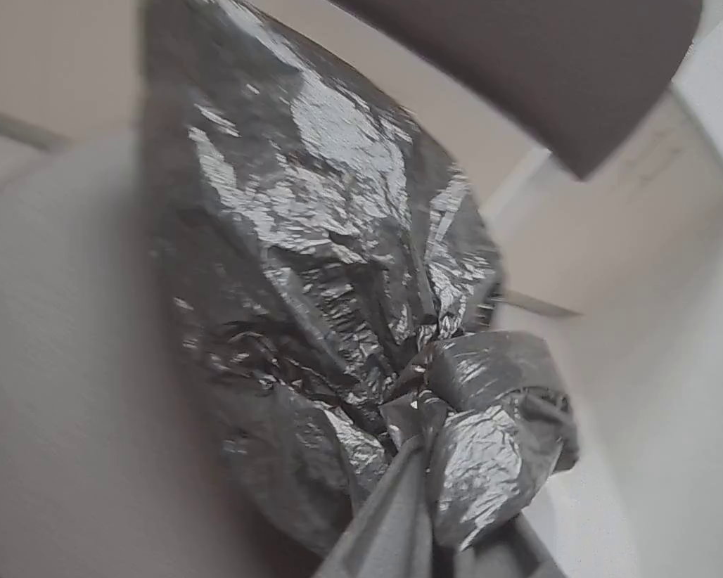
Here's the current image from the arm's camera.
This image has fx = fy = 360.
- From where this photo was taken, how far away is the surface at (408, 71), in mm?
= 534
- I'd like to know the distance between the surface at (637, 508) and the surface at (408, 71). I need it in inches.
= 49.9
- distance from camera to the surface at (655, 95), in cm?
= 19.3
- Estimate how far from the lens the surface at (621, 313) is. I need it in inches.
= 39.6
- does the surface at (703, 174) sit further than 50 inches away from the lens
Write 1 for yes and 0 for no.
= 0
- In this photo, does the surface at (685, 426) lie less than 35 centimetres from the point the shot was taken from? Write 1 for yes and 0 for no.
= 0
